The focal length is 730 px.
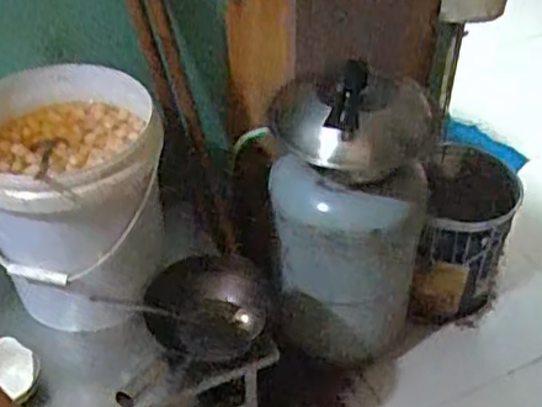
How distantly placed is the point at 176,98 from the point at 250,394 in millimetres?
606

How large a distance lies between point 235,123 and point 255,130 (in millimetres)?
57

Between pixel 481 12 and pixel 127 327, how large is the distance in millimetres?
948

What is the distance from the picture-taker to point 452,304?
1.766 m

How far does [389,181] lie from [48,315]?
65.8 centimetres

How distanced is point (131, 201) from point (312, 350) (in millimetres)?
653

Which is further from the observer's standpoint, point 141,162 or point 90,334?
point 90,334

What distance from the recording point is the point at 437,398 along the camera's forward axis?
175.4 centimetres

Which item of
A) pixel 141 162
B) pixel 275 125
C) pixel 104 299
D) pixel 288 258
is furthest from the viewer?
pixel 288 258

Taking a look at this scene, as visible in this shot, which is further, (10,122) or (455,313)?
(455,313)

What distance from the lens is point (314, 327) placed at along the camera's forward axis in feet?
5.083

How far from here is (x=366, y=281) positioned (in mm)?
1487

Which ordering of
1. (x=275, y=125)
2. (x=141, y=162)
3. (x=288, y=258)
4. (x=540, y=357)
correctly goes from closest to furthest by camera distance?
(x=141, y=162), (x=275, y=125), (x=288, y=258), (x=540, y=357)

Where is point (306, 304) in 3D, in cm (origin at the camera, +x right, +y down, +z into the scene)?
(7.3, 21.0, 152.8)

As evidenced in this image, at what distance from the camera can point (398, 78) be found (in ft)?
4.361

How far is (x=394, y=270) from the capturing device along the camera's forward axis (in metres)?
1.511

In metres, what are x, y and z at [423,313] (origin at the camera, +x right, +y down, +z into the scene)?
(0.370, 0.268, 1.783)

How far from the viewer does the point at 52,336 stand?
124.4cm

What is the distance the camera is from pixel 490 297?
1.768 meters

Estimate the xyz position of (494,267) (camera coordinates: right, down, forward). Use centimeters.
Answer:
(51.6, 14.6, 169.2)

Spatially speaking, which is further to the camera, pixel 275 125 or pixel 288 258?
pixel 288 258

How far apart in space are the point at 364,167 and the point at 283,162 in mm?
151

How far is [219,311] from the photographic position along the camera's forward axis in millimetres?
1245
